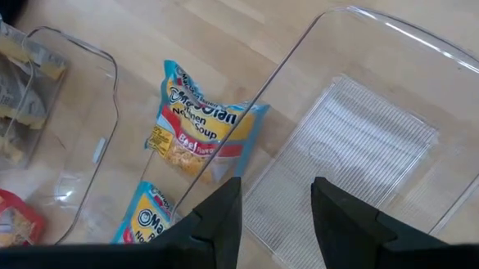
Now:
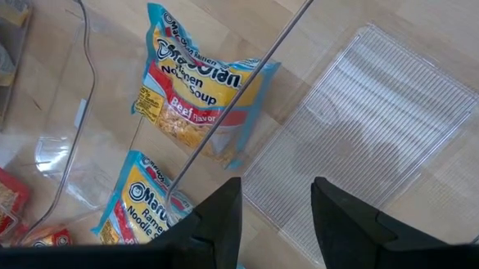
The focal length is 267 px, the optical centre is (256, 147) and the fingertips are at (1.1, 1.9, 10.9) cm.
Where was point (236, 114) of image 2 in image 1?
[233, 147]
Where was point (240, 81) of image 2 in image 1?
[236, 119]
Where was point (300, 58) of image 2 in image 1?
[287, 101]
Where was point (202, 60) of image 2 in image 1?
[206, 103]
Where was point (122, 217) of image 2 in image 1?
[130, 241]
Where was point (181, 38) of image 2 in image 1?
[189, 86]
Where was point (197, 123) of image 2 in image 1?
[200, 154]
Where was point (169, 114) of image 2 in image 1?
[177, 148]
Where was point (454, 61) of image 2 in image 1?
[412, 102]
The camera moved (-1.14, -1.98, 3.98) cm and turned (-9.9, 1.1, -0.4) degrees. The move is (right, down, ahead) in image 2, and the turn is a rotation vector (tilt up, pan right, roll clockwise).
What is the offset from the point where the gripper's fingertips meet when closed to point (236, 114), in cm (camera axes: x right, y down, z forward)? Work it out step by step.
Match in image 1: (233, 147)
Lens distortion: small
Corrected for the turn = (233, 147) rotated by (9.9, -1.1, 0.4) degrees = (228, 100)
Disparity in y = 100 - 114 = -14 px
Pixels from centre = 100 - 147 = -47 px
Depth = (focal length * move down - pixels from centre * move ahead) / disparity = (267 * (-1.98) - (-47) * 3.98) / (-14) = (-528.66 - (-187.06)) / (-14) = -341.6 / (-14) = 24.4 cm
Right of the camera = (x - centre x) * depth / focal length = (236 - 256) * 24.4 / 267 = -1.8 cm
Down from the camera = (y - centre y) * depth / focal length = (114 - 147) * 24.4 / 267 = -3.0 cm
From the fingertips = (right, down, depth) - fingertips = (-1.8, -3.0, 24.4) - (1.1, 1.9, 10.9) = (-2.9, -4.9, 13.5) cm
If I closed now, would that point be between the fingertips? no
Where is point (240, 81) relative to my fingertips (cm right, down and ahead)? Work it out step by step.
Match in image 1: (236, 119)
Lens distortion: small, but there's too little parallax to triangulate reliably
Depth ≈ 22.1 cm
Right of the camera = (x - centre x) * depth / focal length = (240 - 256) * 22.1 / 267 = -1.3 cm
Down from the camera = (y - centre y) * depth / focal length = (81 - 147) * 22.1 / 267 = -5.5 cm
From the fingertips = (right, down, depth) - fingertips = (-1.3, -5.5, 22.1) - (1.1, 1.9, 10.9) = (-2.4, -7.4, 11.2) cm
If I closed now, would that point be between the fingertips? no
